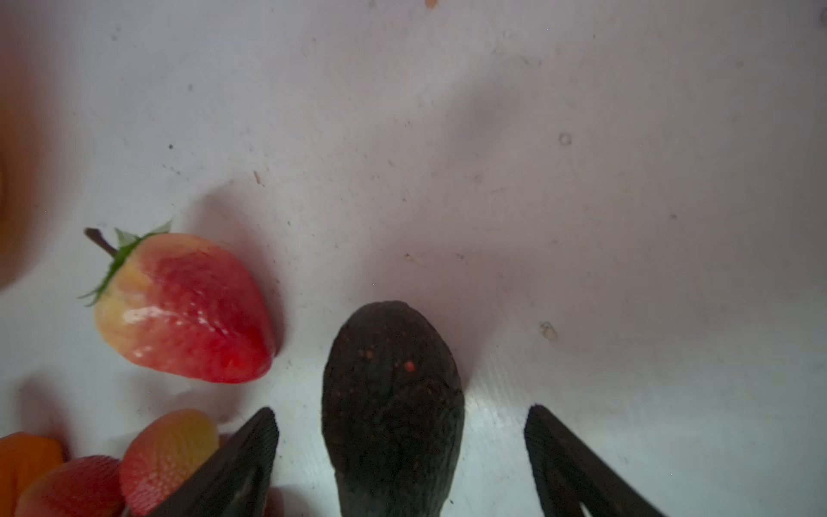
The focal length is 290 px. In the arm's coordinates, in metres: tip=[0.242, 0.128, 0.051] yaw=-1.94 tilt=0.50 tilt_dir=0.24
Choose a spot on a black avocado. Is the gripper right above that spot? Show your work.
Black avocado: at (392, 390)
Where the gripper would land: (395, 422)
Error right in the picture ≈ 0.001 m
Error up in the picture ≈ 0.012 m
Picture right, in the arm's axes = (cos(yaw), sin(yaw)) = (cos(-1.94), sin(-1.94)) = (-0.361, -0.933)
Picture up, in the arm's axes = (-sin(yaw), cos(yaw)) = (0.933, -0.361)
Move = error right · picture right + error up · picture up = 0.001 · (-0.361, -0.933) + 0.012 · (0.933, -0.361) = (0.011, -0.005) m
New position = tip + move = (0.242, 0.128) + (0.011, -0.005) = (0.253, 0.123) m
Length of the move = √(0.011² + (-0.005)²) = 0.012 m
Lined up (within 0.02 m)? 0.012 < 0.02, so yes
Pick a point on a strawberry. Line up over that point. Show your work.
Strawberry: at (182, 316)
Where the gripper would land: (395, 422)
Error right in the picture ≈ -0.086 m
Error up in the picture ≈ 0.027 m
Picture right, in the arm's axes = (cos(yaw), sin(yaw)) = (cos(-1.94), sin(-1.94)) = (-0.361, -0.933)
Picture up, in the arm's axes = (-sin(yaw), cos(yaw)) = (0.933, -0.361)
Move = error right · picture right + error up · picture up = -0.086 · (-0.361, -0.933) + 0.027 · (0.933, -0.361) = (0.056, 0.070) m
New position = tip + move = (0.242, 0.128) + (0.056, 0.070) = (0.298, 0.198) m
Length of the move = √(0.056² + 0.070²) = 0.090 m
Lined up before the move (within 0.02 m)? 0.090 ≥ 0.02, so no
